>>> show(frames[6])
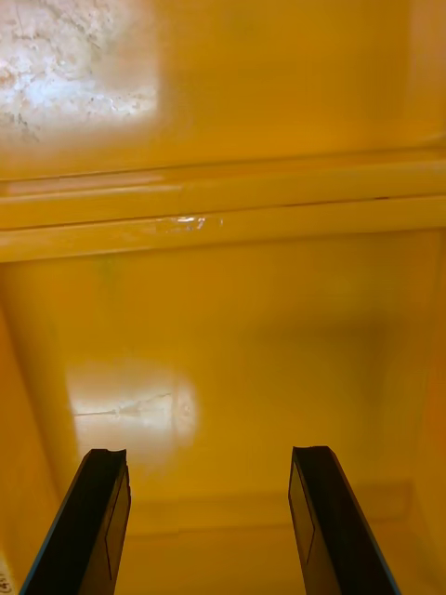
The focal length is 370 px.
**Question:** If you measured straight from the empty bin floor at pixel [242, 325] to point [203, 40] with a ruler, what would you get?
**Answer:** 17.4 cm

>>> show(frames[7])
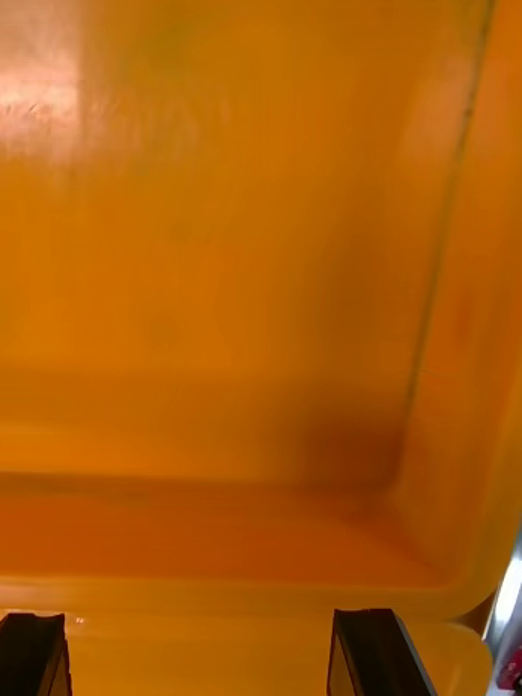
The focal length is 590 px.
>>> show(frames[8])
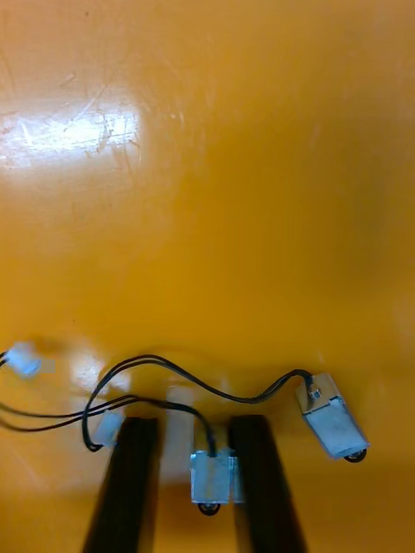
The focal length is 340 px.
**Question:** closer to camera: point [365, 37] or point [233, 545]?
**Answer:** Point [365, 37]

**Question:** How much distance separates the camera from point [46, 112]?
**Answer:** 7.0 cm

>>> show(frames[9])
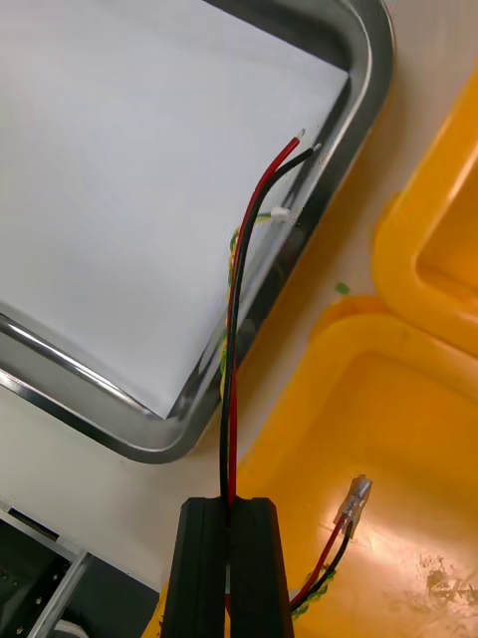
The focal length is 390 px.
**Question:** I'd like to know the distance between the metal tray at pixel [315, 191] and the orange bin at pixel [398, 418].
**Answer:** 13.8 cm

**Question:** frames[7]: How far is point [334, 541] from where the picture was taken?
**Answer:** 25.2 cm

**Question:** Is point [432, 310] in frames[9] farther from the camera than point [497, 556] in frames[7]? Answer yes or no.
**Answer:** No

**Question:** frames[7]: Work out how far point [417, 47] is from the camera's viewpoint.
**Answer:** 23.6 cm

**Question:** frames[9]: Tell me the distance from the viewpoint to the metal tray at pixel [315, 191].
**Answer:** 17.1 cm

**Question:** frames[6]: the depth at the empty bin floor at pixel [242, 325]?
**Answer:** 25.5 cm

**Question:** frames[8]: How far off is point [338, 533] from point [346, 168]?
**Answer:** 11.8 cm

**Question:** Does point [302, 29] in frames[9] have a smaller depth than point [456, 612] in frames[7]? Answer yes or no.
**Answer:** Yes

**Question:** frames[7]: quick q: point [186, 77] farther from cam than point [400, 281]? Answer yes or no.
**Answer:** No

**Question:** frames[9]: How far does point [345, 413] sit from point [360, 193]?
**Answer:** 12.3 cm

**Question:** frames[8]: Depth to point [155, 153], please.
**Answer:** 7.2 cm

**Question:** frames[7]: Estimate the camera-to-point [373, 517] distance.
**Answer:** 27.4 cm

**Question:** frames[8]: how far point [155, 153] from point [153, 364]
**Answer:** 5.3 cm

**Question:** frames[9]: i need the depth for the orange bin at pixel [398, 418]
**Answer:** 22.5 cm

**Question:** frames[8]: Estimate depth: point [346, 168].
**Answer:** 7.2 cm

